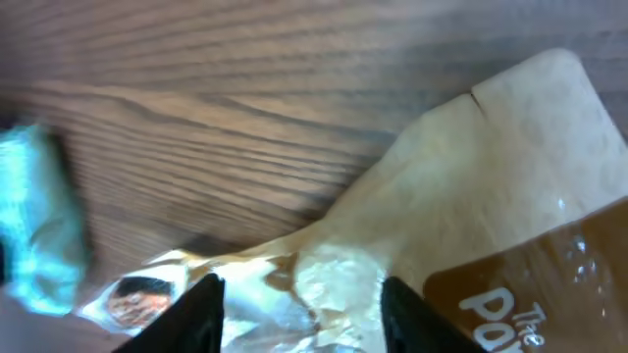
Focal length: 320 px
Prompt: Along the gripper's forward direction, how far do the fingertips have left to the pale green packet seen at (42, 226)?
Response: 9.0 cm

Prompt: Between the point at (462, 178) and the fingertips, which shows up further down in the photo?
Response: the fingertips

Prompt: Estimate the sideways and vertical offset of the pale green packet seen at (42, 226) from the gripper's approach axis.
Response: left by 16.6 cm; down by 3.8 cm

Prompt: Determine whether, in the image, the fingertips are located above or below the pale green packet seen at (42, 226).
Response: below

